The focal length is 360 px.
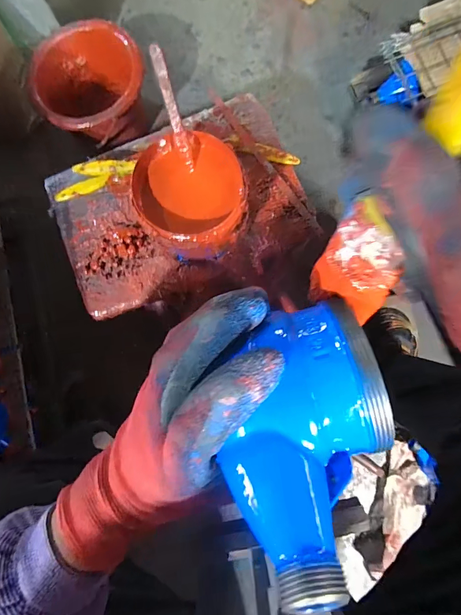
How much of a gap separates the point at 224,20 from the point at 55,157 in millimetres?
522

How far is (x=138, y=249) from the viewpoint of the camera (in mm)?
569

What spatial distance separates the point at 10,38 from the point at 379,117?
0.741m

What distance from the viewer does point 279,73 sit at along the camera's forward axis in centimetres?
82.7

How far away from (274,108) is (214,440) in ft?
2.738

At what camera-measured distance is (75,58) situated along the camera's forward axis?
726 mm

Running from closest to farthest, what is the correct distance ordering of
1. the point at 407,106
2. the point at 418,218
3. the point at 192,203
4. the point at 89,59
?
1. the point at 418,218
2. the point at 192,203
3. the point at 407,106
4. the point at 89,59

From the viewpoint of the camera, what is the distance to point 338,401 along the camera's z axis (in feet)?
0.492

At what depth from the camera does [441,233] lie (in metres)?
0.119

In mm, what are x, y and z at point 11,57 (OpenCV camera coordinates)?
(-454, -517, 749)

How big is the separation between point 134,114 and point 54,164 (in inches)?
12.30

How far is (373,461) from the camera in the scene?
67.4 centimetres

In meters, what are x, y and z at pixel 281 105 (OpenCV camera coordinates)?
(0.115, -0.454, 0.813)

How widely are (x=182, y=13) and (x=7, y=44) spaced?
0.398 metres

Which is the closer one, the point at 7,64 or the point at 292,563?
the point at 292,563

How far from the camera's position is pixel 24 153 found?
0.840 m

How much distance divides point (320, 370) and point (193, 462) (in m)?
0.067

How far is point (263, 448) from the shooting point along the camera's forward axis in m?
0.149

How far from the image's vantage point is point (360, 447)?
0.494 feet

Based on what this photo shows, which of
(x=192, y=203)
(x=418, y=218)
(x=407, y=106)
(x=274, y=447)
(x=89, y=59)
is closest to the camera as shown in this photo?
(x=418, y=218)

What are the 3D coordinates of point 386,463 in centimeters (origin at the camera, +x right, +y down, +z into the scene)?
(28.8, 28.8, 66.6)

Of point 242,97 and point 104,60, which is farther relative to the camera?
point 104,60

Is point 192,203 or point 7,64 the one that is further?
point 7,64
